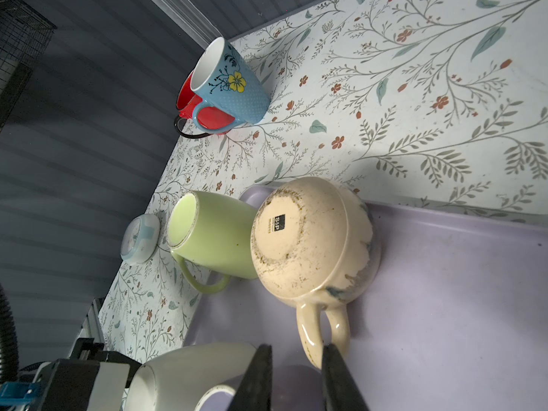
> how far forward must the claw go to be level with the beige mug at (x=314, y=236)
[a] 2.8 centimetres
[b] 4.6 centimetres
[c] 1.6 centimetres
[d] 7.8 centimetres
d
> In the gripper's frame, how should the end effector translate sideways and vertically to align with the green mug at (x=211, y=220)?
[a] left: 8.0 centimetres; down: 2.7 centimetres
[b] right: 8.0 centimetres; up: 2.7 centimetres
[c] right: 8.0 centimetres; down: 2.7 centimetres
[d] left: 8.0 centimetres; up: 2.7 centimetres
a
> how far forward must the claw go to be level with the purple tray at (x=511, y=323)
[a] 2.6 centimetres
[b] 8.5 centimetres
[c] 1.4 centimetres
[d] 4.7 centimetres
d
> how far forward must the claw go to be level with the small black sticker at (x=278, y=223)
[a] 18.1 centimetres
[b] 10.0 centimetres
b
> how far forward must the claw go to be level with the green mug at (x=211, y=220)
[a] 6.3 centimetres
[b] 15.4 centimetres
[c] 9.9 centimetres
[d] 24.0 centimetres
b
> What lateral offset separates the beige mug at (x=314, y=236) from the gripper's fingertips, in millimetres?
Right: 13 millimetres
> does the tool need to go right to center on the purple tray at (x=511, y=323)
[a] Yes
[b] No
a
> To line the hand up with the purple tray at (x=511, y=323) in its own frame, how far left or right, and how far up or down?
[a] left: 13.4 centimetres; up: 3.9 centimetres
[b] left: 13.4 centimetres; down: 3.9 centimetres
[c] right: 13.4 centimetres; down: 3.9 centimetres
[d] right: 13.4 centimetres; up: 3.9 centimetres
c
